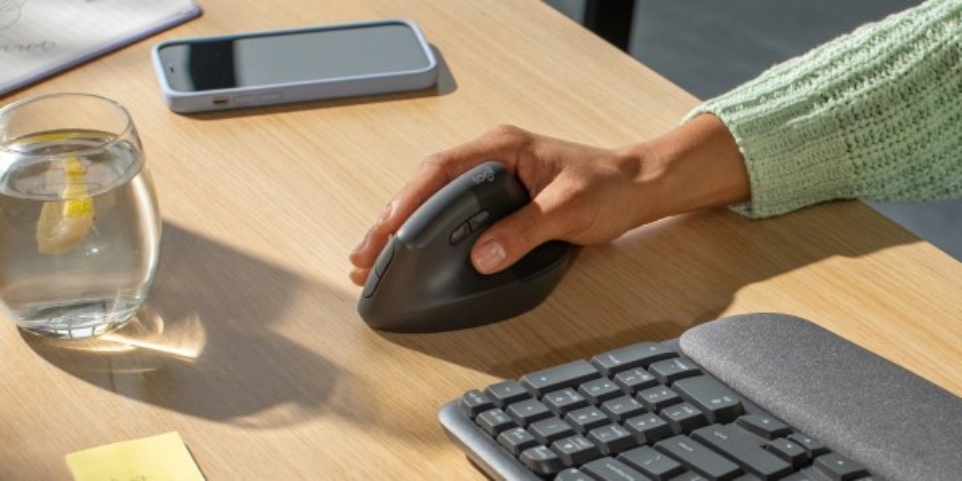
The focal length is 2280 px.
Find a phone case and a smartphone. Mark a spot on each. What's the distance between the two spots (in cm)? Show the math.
Phone case: at (297, 87), depth ~ 118.0 cm
Smartphone: at (294, 64), depth ~ 120.3 cm
Gap across the image ~ 1.4 cm
Depth gap = 120.3 - 118.0 = 2.3 cm
Straight-line distance = sqrt(gap across the image**2 + depth gap**2) = sqrt(1.4**2 + 2.3**2) = 2.7 cm
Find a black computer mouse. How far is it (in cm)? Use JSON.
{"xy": [446, 266], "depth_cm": 101.5}
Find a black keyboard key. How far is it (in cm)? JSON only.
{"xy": [632, 358], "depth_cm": 97.3}
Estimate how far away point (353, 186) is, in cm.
112.1
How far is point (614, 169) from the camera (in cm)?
110.1
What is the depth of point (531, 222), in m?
1.040
